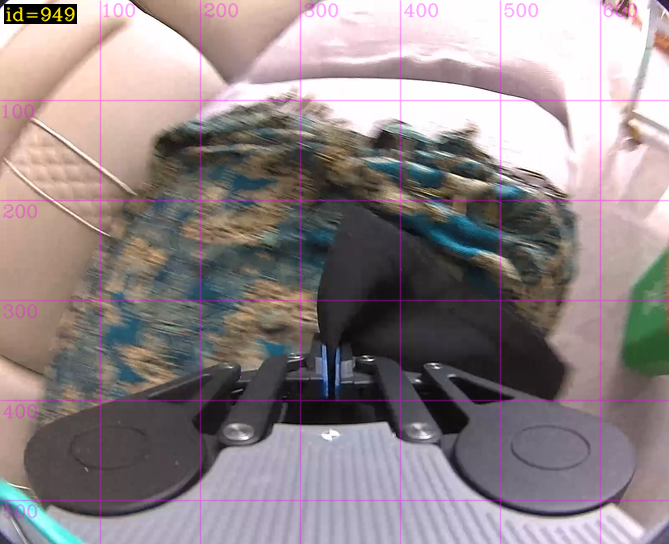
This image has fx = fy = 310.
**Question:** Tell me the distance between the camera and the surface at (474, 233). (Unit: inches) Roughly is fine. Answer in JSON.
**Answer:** {"answer_in": 7}

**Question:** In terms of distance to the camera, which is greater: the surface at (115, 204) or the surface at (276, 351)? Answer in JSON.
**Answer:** {"answer": "surface at (115, 204)"}

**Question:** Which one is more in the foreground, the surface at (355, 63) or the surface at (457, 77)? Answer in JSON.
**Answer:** {"answer": "surface at (457, 77)"}

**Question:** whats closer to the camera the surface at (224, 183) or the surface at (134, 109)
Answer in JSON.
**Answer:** {"answer": "surface at (224, 183)"}

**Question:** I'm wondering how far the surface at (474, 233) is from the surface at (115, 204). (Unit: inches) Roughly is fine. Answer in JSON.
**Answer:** {"answer_in": 19}

